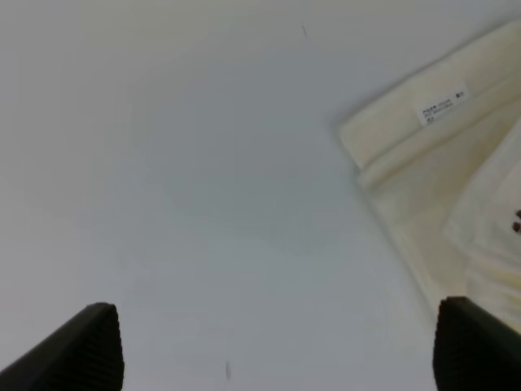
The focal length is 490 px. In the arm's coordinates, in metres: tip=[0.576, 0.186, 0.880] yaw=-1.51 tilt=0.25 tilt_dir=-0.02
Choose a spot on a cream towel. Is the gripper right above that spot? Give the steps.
Cream towel: pixel (440, 163)
Going straight down, the gripper lands at: (266, 216)
Error right in the image: about 0.092 m
Error up in the image: about 0.026 m
Image right, in the arm's axes = (cos(yaw), sin(yaw)) = (cos(-1.51), sin(-1.51)) = (0.061, -0.998)
Image up, in the arm's axes = (-sin(yaw), cos(yaw)) = (0.998, 0.061)
Move = error right * image right + error up * image up = 0.092 * (0.061, -0.998) + 0.026 * (0.998, 0.061) = (0.032, -0.090) m
Goal = tip + move = (0.576, 0.186) + (0.032, -0.090) = (0.608, 0.096) m
Distance to move = sqrt(0.032^2 + (-0.090)^2) = 0.096 m
Lined up (within 0.02 m)? 0.096 >= 0.02, so no
